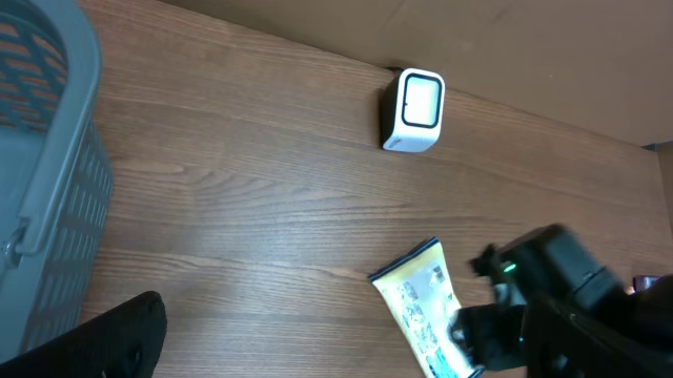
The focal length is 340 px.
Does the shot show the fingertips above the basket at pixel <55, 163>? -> No.
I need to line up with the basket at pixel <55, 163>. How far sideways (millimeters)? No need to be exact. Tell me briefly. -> 162 mm to the left or so.
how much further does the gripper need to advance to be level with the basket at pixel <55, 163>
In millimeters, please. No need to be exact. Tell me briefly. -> 110 mm more.
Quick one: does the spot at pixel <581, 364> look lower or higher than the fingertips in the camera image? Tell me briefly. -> The spot at pixel <581, 364> is lower in the camera image.
